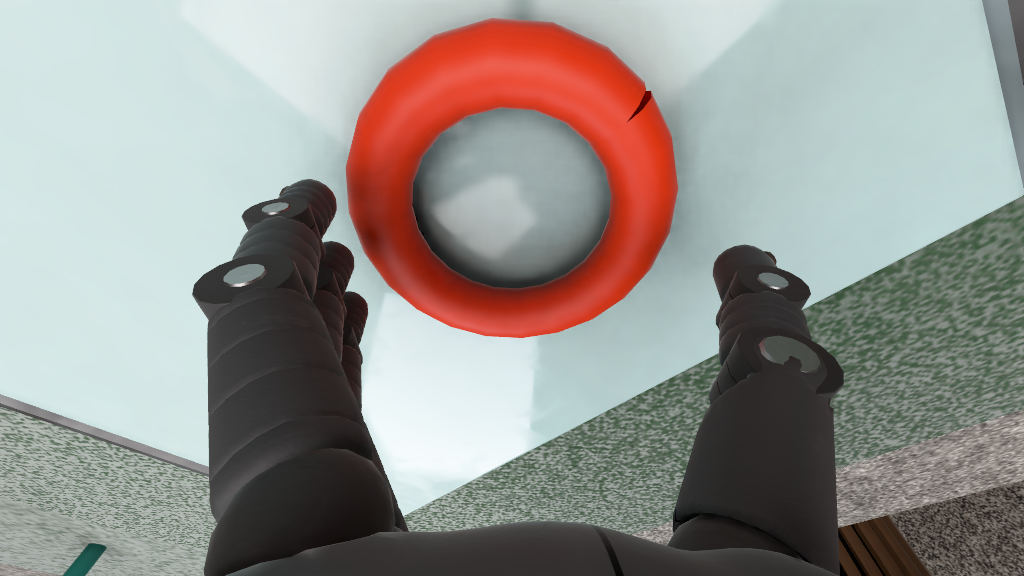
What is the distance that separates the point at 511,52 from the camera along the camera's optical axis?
11.0 cm

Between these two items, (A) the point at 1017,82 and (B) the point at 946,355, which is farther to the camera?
(B) the point at 946,355

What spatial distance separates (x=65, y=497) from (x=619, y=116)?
631 millimetres

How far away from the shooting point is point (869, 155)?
15.0 cm

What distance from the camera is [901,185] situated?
0.516ft

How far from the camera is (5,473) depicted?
353mm

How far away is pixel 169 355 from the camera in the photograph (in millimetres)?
232

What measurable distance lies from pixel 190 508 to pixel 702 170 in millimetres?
567

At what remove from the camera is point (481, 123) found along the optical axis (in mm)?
146

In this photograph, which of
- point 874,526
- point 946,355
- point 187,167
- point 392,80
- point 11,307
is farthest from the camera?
point 874,526

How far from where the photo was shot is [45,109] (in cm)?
14.6

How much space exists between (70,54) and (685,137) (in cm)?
23.5

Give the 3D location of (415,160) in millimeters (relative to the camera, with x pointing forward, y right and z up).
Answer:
(136, -36, 48)

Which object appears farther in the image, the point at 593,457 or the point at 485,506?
the point at 485,506

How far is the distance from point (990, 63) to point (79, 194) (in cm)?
37.4

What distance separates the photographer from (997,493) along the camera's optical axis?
1.157 meters

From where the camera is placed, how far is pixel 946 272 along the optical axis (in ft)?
0.640

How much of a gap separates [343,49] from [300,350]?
12.5 centimetres

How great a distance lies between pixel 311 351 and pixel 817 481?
0.086 metres

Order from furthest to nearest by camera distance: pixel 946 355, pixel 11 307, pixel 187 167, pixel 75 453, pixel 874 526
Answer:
pixel 874 526
pixel 75 453
pixel 946 355
pixel 11 307
pixel 187 167

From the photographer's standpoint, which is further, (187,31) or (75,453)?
(75,453)

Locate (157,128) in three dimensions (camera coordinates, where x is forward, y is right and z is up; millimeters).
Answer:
(149, -145, 65)

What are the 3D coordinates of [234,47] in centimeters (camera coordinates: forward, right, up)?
(13.2, -10.1, 8.7)
